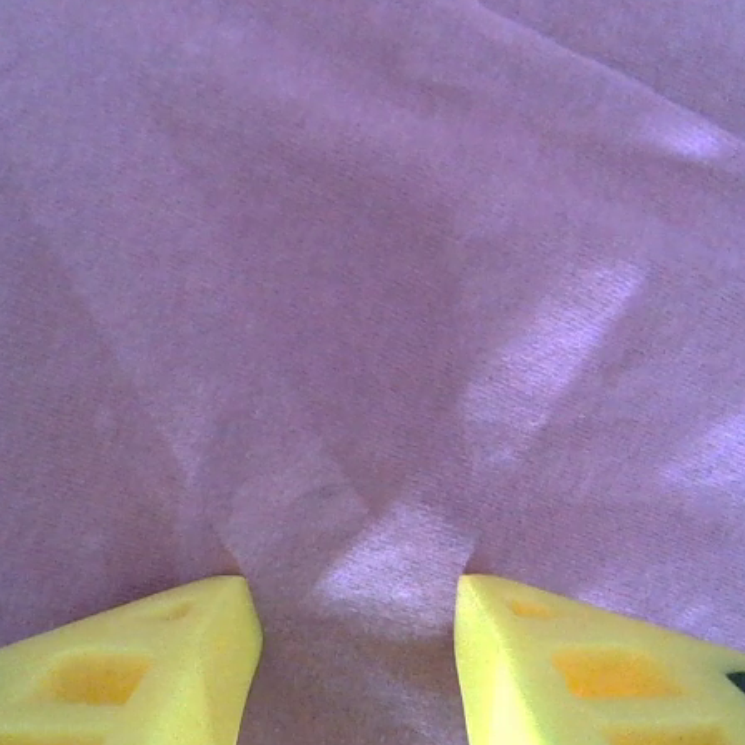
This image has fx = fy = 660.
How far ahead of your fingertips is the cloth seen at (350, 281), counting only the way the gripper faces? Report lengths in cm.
1.6 centimeters
